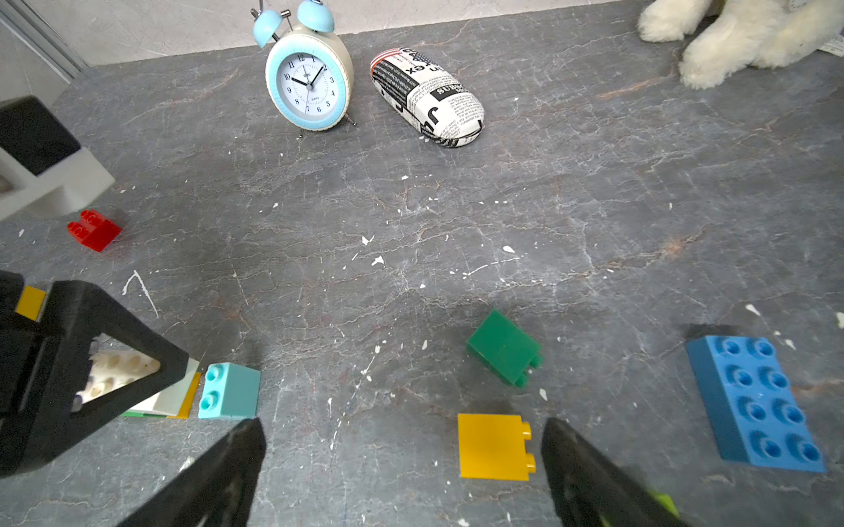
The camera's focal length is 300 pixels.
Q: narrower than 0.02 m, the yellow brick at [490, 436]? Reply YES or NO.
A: NO
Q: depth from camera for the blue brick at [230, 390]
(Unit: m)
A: 0.198 m
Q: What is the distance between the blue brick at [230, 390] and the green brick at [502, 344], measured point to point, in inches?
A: 7.3 in
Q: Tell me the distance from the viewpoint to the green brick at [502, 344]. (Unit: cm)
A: 20.1 cm
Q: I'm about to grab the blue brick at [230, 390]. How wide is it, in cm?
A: 3.7 cm
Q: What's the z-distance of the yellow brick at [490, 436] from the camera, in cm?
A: 17.9 cm
